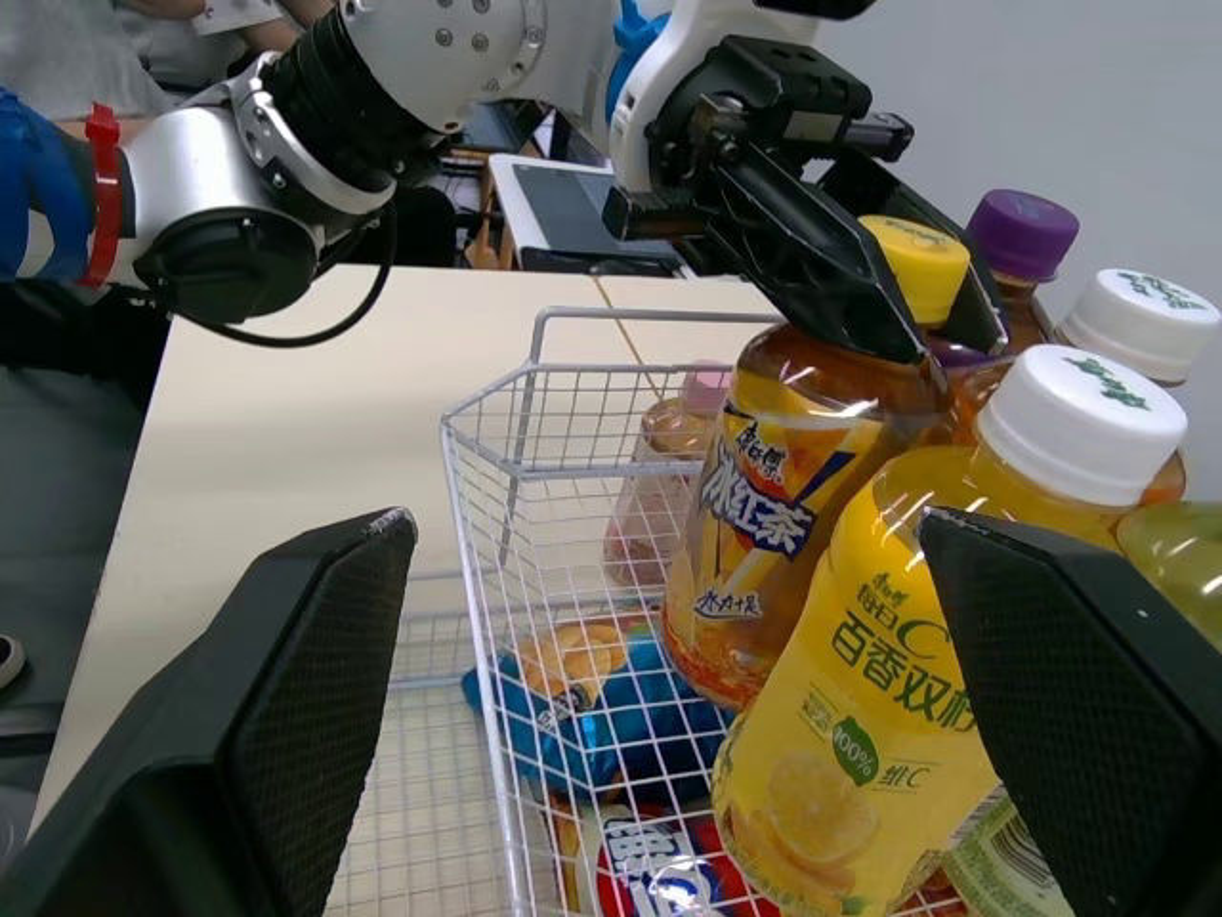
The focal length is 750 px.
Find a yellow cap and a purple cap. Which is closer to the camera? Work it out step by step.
Yellow cap: pixel (927, 258), depth ≈ 17.5 cm
Purple cap: pixel (1020, 230), depth ≈ 20.5 cm
Comparison: 17.5 < 20.5
Closer: yellow cap
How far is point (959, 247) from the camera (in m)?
0.183
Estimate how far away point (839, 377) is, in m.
0.182
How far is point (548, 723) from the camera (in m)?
0.286
